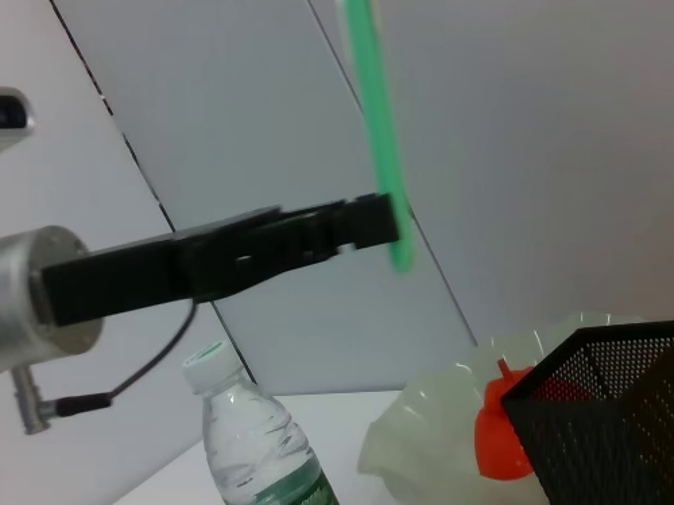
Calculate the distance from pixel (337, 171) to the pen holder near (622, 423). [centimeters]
43.5 cm
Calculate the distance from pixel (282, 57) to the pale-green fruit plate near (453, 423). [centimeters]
34.6 cm
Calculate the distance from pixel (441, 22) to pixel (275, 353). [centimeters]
50.2 cm
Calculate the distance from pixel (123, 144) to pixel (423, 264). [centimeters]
44.2 cm
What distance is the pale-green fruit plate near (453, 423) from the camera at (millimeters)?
620 mm
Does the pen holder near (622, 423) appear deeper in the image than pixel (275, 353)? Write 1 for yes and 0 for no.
0
